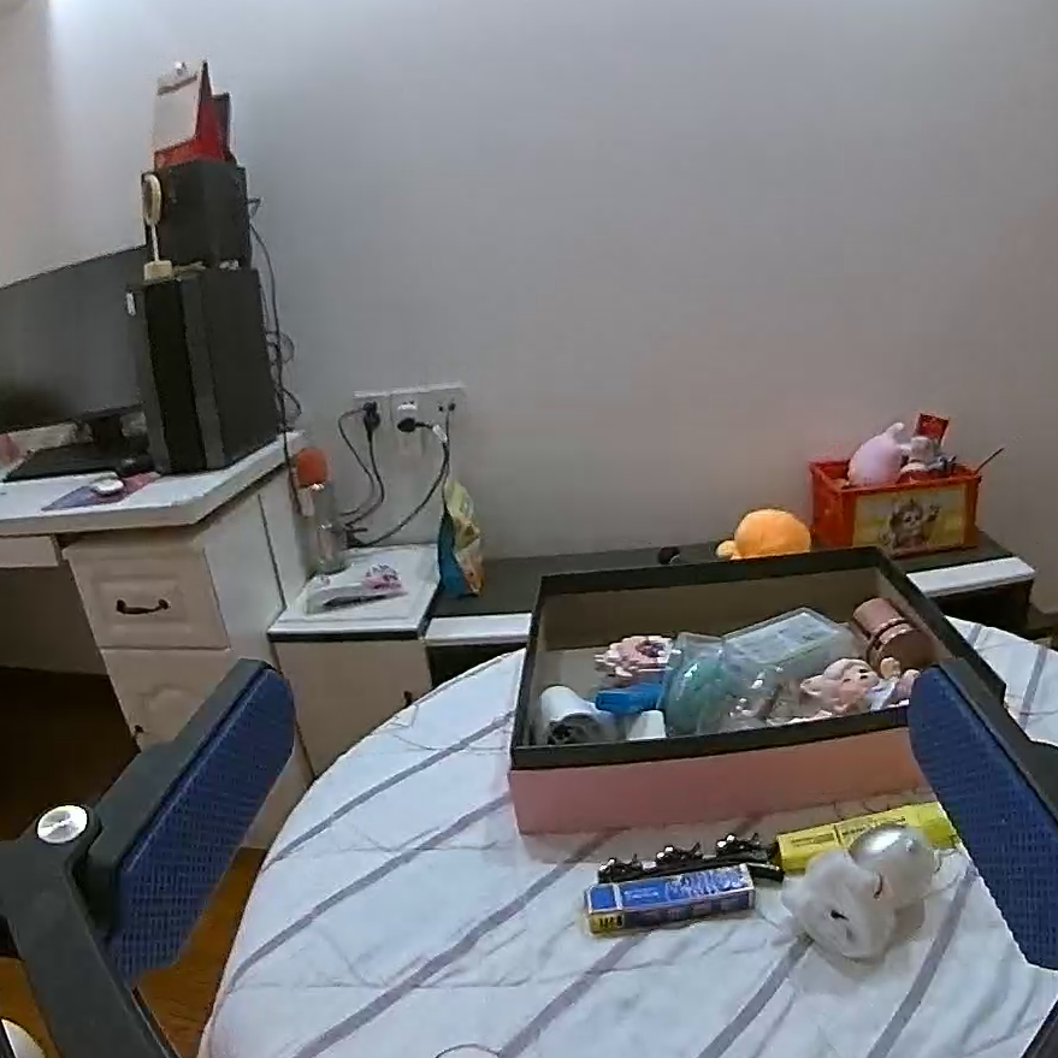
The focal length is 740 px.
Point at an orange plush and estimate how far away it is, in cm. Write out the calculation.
Pixel: (768, 533)
Edge pixels: (730, 536), (809, 528)
Size in pixels = sqrt((809 - 730)^2 + (536 - 528)^2) = 79 px
Actual size ≈ 14.9 cm
Distance = focal length * actual size / size in pixels = 740 * 14.9 / 79 = 139.6 cm
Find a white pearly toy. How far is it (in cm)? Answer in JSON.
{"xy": [860, 892], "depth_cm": 25.4}
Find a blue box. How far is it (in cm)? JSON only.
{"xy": [671, 898], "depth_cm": 29.7}
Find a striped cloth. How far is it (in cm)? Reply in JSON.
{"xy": [613, 1018], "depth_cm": 23.9}
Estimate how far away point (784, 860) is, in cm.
31.9
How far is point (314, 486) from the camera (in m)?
1.439
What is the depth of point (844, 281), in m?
1.506
